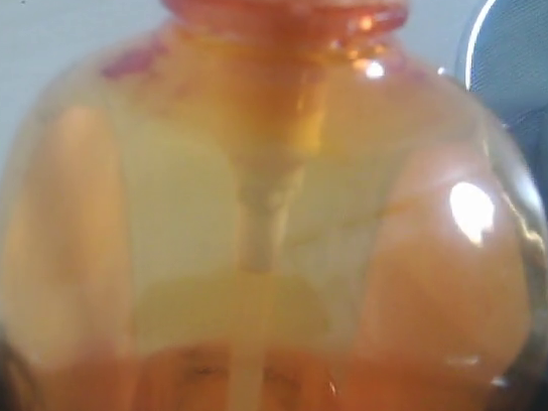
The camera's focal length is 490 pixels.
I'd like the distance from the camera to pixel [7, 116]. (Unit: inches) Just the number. 11.1
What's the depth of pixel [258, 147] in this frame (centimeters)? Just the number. 29.1
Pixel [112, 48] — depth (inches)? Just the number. 12.1
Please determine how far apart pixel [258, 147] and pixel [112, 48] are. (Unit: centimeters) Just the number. 11.4
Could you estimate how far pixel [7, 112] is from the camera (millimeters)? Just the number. 283
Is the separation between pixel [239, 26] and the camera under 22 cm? No.
